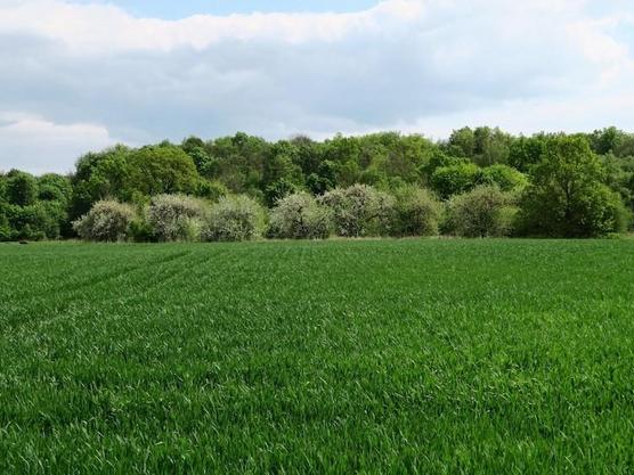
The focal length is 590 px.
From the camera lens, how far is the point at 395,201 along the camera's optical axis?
79.4 metres

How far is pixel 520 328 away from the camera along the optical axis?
9.96 m

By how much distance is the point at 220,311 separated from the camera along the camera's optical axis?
1323 centimetres

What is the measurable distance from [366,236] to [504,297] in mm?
65083

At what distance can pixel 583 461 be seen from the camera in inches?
169

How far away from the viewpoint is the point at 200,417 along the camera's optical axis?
18.0ft

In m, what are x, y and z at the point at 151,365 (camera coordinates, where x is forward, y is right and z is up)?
(7.77, -2.21, -1.70)

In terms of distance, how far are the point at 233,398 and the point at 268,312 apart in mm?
6699

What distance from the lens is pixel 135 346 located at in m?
9.00

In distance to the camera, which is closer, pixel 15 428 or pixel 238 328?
pixel 15 428

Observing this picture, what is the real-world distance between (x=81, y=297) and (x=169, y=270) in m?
9.80

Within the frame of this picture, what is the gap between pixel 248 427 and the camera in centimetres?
505

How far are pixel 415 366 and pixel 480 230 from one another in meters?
68.2

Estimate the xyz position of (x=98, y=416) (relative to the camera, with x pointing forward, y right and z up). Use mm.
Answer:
(5498, -2069, -1698)

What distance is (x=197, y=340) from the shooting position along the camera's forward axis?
9.46 m

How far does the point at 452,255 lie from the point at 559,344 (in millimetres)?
25234

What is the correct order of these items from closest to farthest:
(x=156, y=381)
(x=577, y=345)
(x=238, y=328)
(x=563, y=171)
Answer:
1. (x=156, y=381)
2. (x=577, y=345)
3. (x=238, y=328)
4. (x=563, y=171)

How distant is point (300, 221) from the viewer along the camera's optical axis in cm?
7814

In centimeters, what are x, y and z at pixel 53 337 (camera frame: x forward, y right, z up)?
(1007, -460, -175)

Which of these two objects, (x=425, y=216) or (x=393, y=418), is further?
(x=425, y=216)

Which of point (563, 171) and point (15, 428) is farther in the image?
point (563, 171)

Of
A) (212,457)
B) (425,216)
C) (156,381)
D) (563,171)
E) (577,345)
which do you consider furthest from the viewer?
(425,216)

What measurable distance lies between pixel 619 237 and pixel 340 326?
2288 inches
